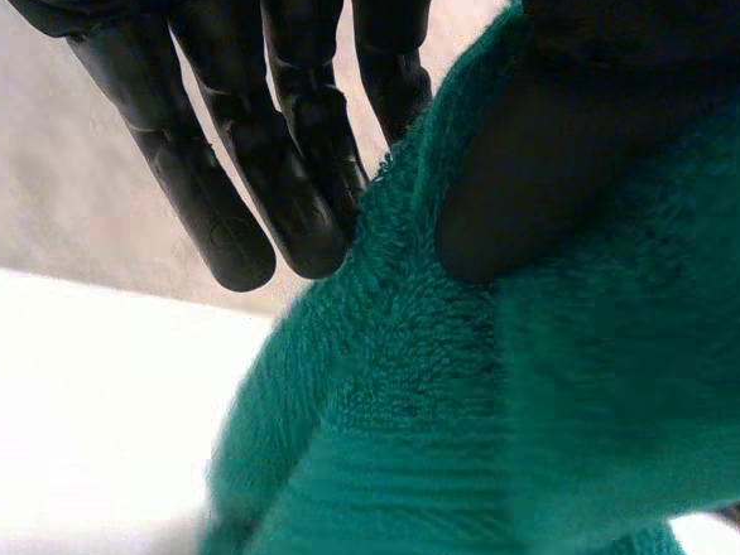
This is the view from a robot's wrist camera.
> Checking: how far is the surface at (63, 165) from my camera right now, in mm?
525 mm
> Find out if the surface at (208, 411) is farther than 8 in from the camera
Yep
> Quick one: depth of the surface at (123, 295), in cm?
57.7 cm
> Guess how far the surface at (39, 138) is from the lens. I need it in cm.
50.6 cm
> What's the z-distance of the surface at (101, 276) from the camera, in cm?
57.5 cm
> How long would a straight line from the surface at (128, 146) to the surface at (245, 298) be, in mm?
245 mm
